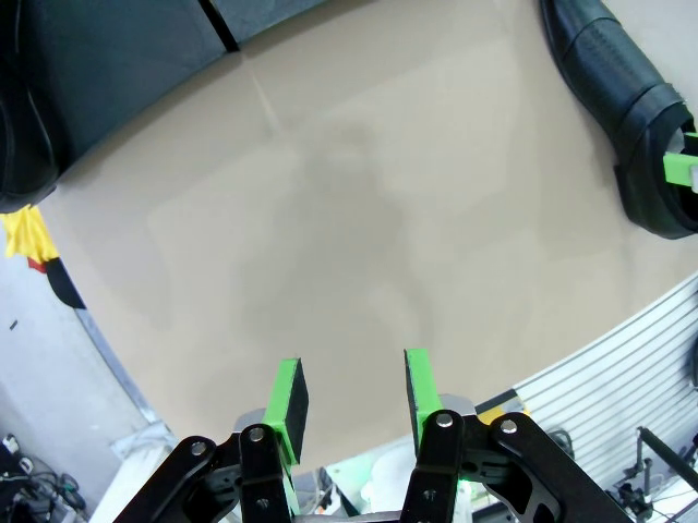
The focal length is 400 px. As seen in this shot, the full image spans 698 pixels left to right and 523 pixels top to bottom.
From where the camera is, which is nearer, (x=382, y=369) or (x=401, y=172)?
(x=401, y=172)

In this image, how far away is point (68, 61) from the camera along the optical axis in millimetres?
217

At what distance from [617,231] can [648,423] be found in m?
0.524

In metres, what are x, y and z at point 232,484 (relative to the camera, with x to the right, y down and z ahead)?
(-0.033, 0.060, 0.095)

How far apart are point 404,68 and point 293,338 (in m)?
0.260

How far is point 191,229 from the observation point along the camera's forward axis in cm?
33.3

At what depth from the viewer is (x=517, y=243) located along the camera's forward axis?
0.346 m

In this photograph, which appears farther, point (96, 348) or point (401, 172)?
point (96, 348)

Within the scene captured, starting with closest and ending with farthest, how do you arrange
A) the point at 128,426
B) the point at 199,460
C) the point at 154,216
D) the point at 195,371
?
1. the point at 199,460
2. the point at 154,216
3. the point at 195,371
4. the point at 128,426

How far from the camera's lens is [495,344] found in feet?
1.224

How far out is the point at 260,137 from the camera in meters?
0.314

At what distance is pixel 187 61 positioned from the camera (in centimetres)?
23.7

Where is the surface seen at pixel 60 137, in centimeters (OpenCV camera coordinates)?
(-22.4, -10.1, 23.6)

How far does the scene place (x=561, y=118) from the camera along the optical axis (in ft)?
1.032

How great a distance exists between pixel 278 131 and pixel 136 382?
0.981ft

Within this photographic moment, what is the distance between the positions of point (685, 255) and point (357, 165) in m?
0.407

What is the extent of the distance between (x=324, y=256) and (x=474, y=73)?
0.686ft

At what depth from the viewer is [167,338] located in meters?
0.360

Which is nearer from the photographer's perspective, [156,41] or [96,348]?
[156,41]

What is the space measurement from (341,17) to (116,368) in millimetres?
1588

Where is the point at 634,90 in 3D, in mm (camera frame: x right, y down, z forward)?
(232, -145, 241)

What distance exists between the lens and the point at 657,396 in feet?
1.858

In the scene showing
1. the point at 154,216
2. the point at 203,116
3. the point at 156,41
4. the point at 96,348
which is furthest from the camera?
the point at 96,348
